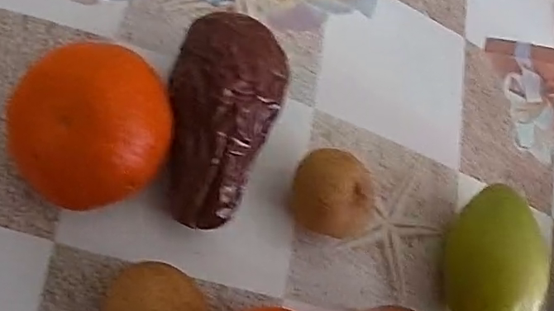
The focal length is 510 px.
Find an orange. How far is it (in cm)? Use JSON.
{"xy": [90, 121], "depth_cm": 10.4}
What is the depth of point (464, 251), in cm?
14.9
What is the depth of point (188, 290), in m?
0.118
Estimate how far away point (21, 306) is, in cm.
12.3
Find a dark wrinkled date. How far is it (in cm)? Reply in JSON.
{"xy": [232, 73], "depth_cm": 11.7}
